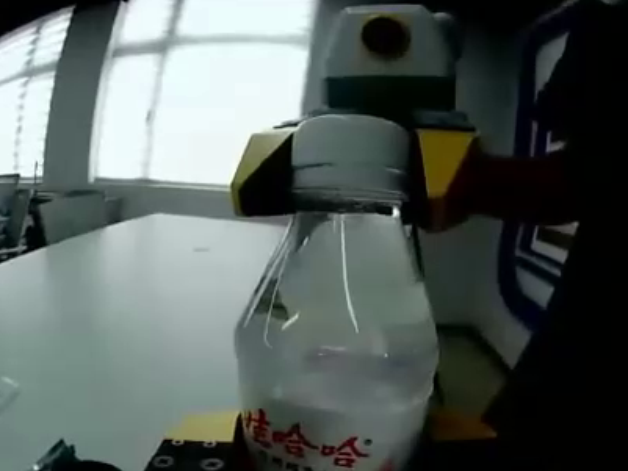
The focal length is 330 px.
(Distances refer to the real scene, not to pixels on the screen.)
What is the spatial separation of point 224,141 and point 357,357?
2.43 metres

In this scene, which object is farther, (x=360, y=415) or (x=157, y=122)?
(x=157, y=122)

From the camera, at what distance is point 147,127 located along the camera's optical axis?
230.1 centimetres

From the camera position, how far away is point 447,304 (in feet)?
7.78

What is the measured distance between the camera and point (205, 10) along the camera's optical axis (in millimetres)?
2102

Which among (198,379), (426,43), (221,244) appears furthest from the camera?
(221,244)

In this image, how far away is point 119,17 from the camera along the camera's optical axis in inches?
82.31

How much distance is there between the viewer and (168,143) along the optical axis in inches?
91.20

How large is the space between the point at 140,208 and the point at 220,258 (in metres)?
1.73

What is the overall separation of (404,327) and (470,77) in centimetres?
260.7

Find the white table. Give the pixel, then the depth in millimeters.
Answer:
(94, 312), 577 millimeters

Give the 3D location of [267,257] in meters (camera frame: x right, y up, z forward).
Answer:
(-0.156, -0.072, 1.090)

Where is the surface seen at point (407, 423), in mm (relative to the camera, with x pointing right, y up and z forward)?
(22, -46, 70)

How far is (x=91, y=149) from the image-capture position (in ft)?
7.51

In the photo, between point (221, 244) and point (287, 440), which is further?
point (221, 244)

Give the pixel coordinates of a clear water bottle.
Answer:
[332, 343]

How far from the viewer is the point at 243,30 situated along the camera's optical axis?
2139 mm

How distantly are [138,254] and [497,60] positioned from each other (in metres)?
2.65

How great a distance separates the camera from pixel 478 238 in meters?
2.25
